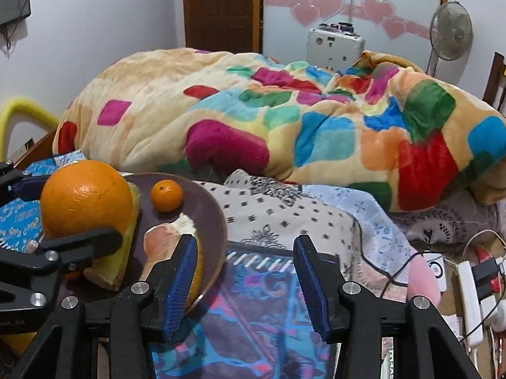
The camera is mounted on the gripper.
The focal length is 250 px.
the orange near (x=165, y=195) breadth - 33 millimeters
